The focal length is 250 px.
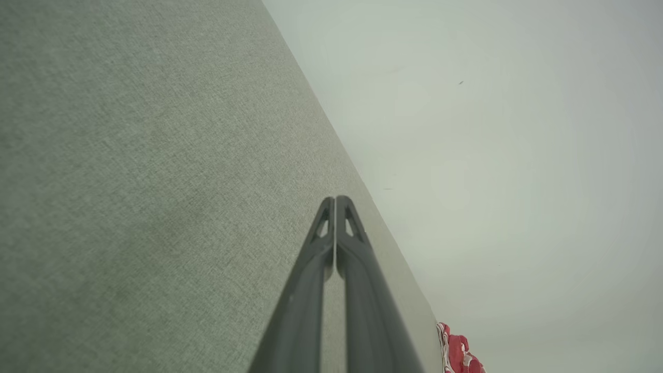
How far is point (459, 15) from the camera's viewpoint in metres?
0.493

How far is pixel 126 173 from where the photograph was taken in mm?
149

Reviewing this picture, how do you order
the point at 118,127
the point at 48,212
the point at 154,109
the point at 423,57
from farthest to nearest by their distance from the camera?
the point at 423,57 > the point at 154,109 > the point at 118,127 > the point at 48,212

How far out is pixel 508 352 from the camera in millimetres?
952

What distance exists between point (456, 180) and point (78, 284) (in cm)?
70.9

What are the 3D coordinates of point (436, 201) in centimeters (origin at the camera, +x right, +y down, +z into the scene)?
(29.0, 1.0, 69.2)

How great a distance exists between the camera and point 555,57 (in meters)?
0.494

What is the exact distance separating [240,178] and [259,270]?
0.270 ft

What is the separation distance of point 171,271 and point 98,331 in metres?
0.046

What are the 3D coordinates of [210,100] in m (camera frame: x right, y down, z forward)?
(-0.107, -0.086, 0.222)

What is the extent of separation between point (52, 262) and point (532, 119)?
30.53 inches

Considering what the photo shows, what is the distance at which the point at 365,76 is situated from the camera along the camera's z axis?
1.847 feet

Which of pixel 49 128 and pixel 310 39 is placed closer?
pixel 49 128

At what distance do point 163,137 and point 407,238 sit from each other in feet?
2.307

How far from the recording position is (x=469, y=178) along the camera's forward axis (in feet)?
2.132

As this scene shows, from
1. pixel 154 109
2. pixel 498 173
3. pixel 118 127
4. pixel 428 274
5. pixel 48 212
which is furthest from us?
pixel 428 274

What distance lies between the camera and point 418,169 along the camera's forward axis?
0.655 m

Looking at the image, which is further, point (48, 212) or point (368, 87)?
point (368, 87)

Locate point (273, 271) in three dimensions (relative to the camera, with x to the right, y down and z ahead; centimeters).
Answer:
(-5.1, 6.7, 22.7)

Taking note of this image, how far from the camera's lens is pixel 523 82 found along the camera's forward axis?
535 millimetres

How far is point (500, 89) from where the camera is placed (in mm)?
547

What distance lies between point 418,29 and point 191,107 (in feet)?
1.657
